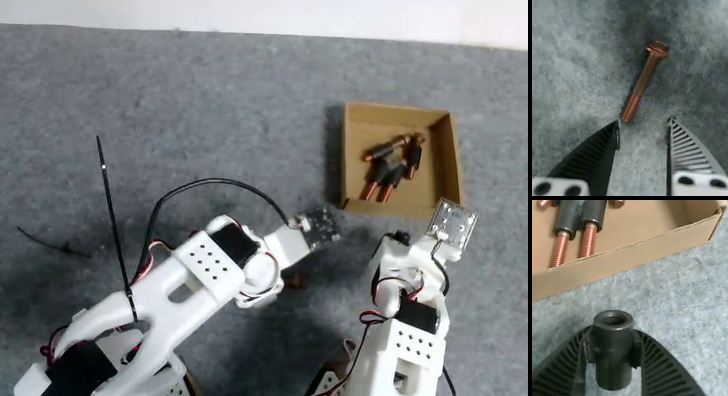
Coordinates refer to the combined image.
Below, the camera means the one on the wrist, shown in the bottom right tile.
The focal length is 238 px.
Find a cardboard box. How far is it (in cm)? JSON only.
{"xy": [610, 267], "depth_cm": 16.6}
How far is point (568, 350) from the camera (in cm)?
10.3
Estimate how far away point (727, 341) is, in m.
0.153
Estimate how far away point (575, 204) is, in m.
0.184
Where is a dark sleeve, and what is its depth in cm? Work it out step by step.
Position in the image: (612, 360)
Opposite edges: (606, 310), (616, 389)
Apparent size = √((616 - 606)² + (389 - 310)²) = 80 px
True size ≈ 4.0 cm
Distance = focal length × true size / apparent size = 238 × 4.0 / 80 = 11.9 cm
